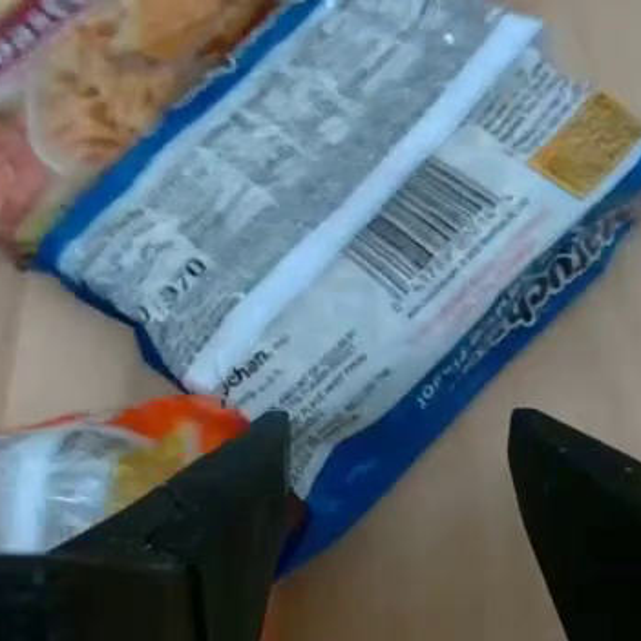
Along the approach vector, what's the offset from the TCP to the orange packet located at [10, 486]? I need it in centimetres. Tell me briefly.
0.5 cm from the fingertips.

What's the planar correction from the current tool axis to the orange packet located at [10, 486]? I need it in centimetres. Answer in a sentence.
Move 7.8 cm left and 1.6 cm down to align with the orange packet located at [10, 486].

